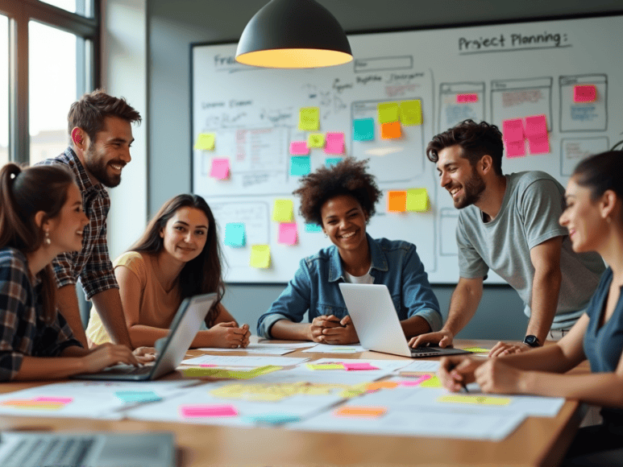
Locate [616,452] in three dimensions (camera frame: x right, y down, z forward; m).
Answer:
(0.58, 0.42, 1.45)

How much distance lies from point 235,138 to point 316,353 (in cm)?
221

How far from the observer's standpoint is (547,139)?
12.4 feet

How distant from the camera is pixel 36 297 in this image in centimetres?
186

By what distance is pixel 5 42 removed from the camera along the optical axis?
152 inches

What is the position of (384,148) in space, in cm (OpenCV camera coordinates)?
(39, -45, 402)

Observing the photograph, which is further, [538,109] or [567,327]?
[538,109]

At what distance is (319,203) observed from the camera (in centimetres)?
305

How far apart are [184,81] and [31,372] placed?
2.92 meters

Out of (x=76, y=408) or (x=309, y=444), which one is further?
(x=76, y=408)

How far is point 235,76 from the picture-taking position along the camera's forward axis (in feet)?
14.0

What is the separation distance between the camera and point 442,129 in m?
3.93

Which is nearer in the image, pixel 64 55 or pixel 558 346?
pixel 558 346

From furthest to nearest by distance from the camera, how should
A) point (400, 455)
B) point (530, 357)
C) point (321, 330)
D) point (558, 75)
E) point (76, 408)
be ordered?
1. point (558, 75)
2. point (321, 330)
3. point (530, 357)
4. point (76, 408)
5. point (400, 455)

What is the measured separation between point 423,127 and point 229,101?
1.11 m

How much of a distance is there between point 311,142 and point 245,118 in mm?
419

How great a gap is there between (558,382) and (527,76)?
2.65m

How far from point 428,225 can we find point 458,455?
115 inches

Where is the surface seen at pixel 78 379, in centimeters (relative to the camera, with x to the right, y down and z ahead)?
(-53, 33, 175)

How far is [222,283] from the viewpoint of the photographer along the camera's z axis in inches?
118

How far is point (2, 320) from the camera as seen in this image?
1.64 meters

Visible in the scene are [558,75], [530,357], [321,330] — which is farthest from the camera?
[558,75]

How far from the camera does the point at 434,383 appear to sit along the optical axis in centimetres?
169
